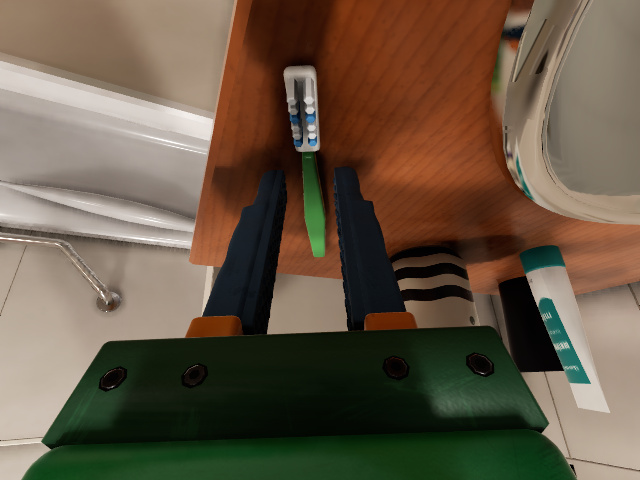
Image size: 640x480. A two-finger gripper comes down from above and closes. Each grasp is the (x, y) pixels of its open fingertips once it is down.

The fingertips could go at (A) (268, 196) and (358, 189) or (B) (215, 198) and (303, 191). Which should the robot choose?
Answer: A

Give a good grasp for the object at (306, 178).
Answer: [[284, 196], [340, 193]]

